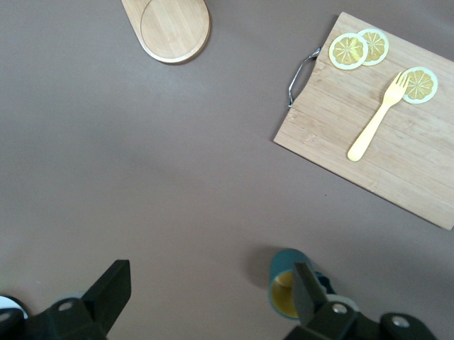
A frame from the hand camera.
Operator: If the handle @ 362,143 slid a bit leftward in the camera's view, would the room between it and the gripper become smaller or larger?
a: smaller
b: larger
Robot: a
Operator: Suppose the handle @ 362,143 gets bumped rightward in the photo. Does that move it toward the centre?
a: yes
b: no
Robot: b
